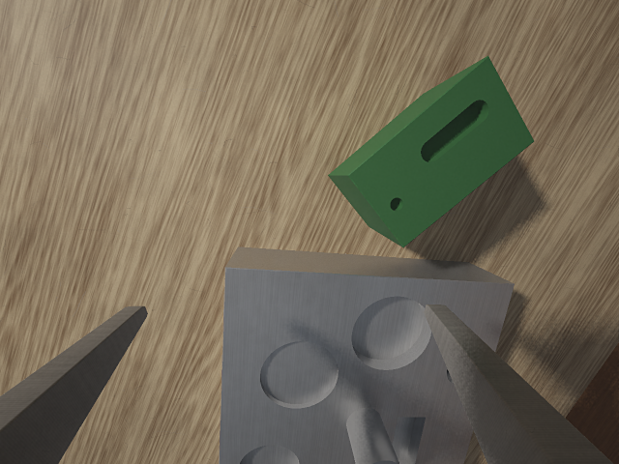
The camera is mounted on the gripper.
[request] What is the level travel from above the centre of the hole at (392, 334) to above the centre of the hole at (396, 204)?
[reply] 8.3 cm
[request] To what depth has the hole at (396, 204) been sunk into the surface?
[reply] 0.4 cm
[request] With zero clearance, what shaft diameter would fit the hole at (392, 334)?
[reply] 5.1 cm
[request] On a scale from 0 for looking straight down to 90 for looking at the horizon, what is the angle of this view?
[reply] 14 deg
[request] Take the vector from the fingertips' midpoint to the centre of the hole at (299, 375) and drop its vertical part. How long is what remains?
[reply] 7.5 cm
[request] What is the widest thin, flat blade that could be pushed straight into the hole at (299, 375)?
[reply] 4.9 cm
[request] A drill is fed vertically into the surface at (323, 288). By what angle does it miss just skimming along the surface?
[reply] 90 deg
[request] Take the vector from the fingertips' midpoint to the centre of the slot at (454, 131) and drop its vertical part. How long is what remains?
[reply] 10.6 cm
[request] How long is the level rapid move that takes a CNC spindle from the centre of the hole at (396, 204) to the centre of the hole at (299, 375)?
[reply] 11.8 cm
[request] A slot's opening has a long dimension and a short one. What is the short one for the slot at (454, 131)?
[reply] 1.0 cm
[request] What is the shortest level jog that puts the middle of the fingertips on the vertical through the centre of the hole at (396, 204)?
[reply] 6.5 cm
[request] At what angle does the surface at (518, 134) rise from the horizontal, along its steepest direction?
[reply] 0 deg
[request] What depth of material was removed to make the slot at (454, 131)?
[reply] 0.7 cm
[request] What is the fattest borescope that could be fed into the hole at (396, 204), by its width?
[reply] 0.7 cm
